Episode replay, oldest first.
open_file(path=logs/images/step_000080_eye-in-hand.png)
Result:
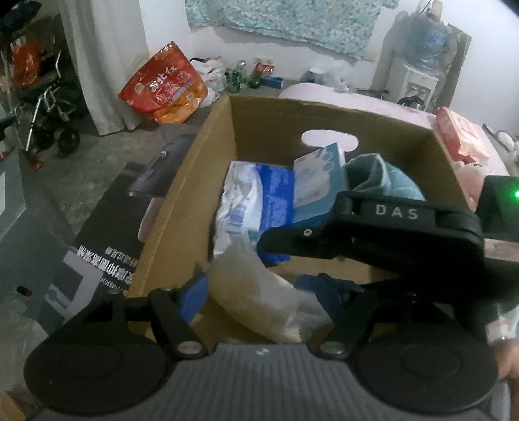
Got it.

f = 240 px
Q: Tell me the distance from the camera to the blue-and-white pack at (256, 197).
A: 25.7cm or so.
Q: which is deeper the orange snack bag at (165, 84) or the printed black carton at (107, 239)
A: Farther: the orange snack bag
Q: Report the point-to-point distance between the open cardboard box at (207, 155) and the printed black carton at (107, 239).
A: Roughly 24.0cm in a straight line.
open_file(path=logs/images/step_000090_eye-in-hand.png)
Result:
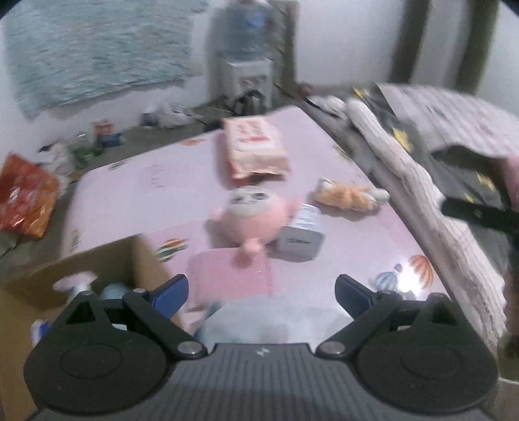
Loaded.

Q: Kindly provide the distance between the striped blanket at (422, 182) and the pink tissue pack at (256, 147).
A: Best guess: 31.8cm.
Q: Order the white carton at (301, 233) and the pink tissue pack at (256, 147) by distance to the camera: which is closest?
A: It looks like the white carton is nearer.
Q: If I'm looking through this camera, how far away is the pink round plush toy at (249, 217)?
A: Maybe 32.2cm.
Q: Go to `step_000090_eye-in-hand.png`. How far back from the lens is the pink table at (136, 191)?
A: Looks like 44.5cm.
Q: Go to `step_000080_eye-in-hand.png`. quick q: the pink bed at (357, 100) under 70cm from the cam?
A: Yep
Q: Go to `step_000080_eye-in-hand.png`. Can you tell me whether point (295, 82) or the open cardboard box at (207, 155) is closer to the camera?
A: The open cardboard box at (207, 155) is in front.
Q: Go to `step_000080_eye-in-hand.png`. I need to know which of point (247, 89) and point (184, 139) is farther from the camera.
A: Point (247, 89), I'd say.
